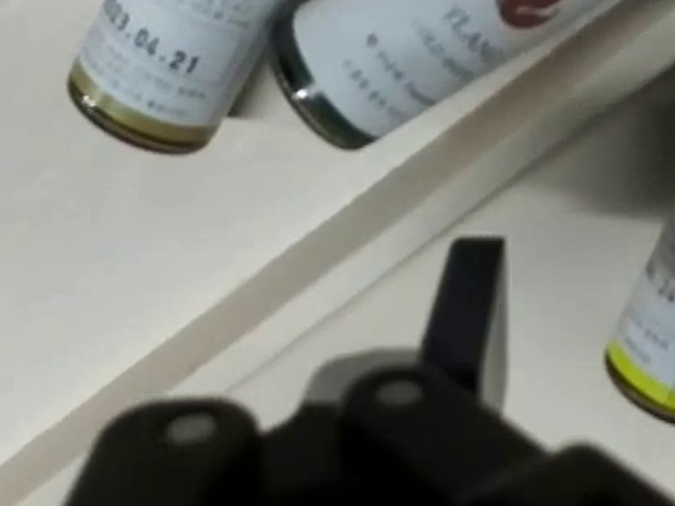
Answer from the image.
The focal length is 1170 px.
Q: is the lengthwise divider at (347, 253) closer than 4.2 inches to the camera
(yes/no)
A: No
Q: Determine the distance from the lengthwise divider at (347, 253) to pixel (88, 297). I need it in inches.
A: approx 2.2 inches
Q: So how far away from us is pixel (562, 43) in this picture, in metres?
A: 0.180 metres from the camera.
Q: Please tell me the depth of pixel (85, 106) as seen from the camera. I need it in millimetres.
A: Close to 192 millimetres.
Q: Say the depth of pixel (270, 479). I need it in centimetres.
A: Pixel (270, 479) sits about 11.6 centimetres away.
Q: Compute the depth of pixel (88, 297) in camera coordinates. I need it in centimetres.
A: Approximately 22.8 centimetres.
